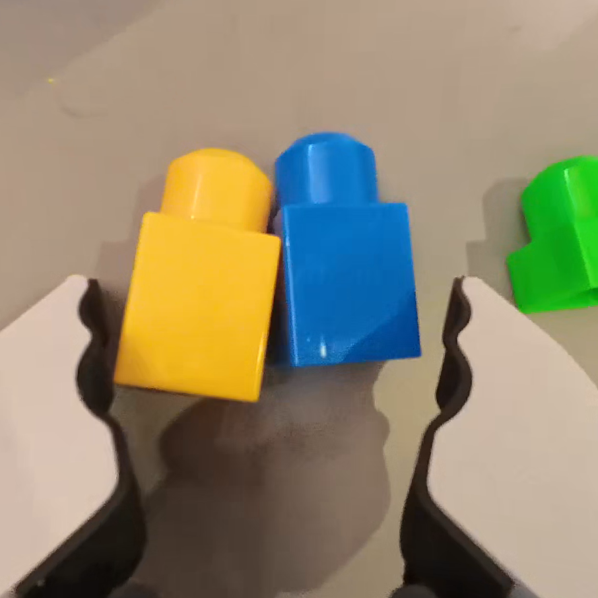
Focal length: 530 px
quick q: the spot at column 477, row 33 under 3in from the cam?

no

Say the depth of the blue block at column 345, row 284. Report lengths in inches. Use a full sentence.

From the viewpoint of this photo, the blue block at column 345, row 284 is 5in away.

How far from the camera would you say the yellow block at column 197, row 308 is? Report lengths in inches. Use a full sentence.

The depth of the yellow block at column 197, row 308 is 5in.

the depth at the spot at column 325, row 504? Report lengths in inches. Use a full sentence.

Relative to the camera, the spot at column 325, row 504 sits at a depth of 6in.

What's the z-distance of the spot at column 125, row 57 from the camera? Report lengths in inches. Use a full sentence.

Relative to the camera, the spot at column 125, row 57 sits at a depth of 6in.

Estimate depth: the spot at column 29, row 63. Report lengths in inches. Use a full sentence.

Measured from the camera, the spot at column 29, row 63 is 6in away.

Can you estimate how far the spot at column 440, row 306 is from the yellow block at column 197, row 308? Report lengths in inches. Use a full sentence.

The yellow block at column 197, row 308 and the spot at column 440, row 306 sit about 3in from each other.

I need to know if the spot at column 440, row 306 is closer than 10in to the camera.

yes

